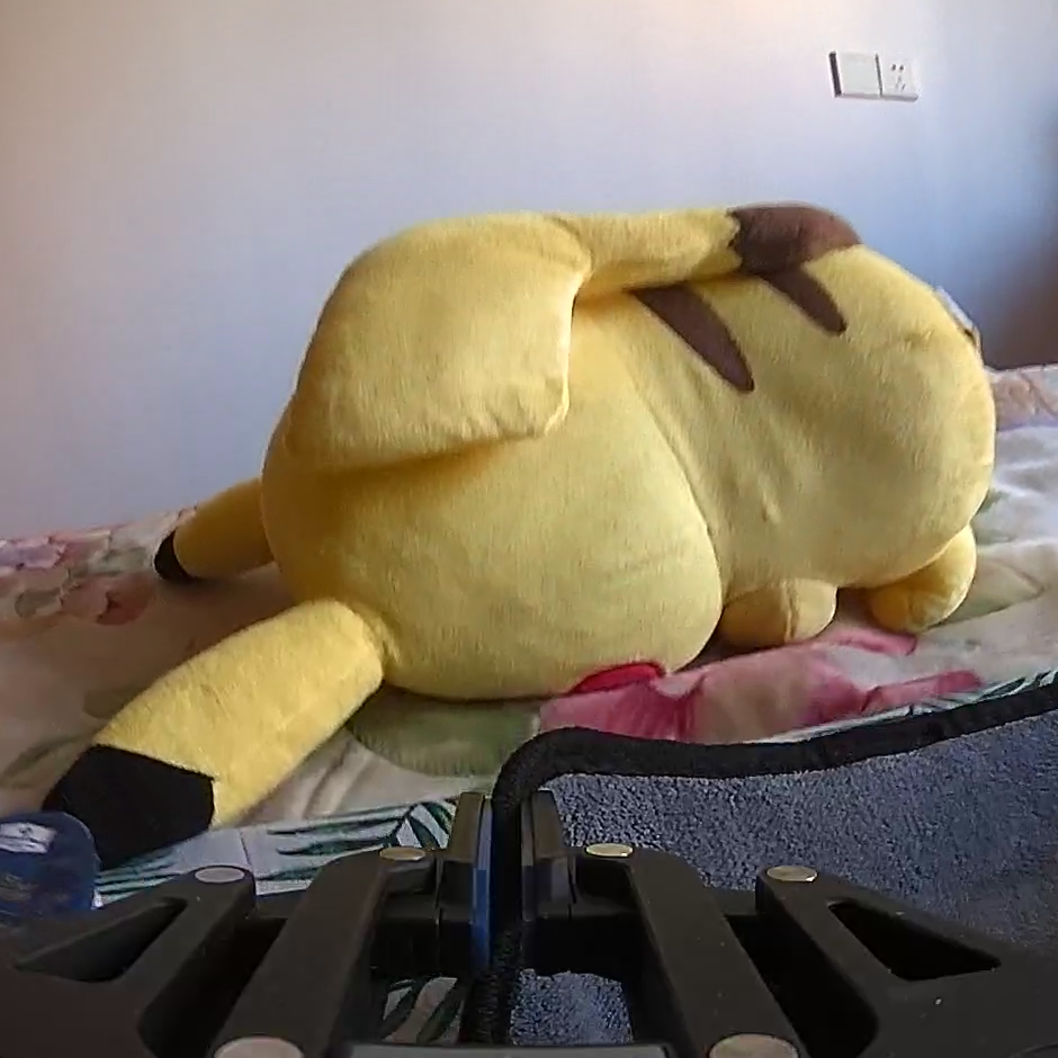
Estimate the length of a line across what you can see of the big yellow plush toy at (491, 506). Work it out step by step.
Actual size: about 21.3 cm
Edges: (411, 229), (547, 697)
Size in pixels = sqrt((547 - 411)^2 + (697 - 229)^2) = 487 px
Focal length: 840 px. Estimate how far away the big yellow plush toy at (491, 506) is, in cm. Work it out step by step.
Distance = focal length * actual size / size in pixels = 840 * 21.3 / 487 = 36.7 cm
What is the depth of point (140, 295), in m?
1.202
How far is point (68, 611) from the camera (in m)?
0.502
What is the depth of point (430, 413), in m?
0.303
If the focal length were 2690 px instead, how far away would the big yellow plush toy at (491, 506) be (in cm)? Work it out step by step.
Distance = focal length * actual size / size in pixels = 2690 * 21.3 / 487 = 117.7 cm
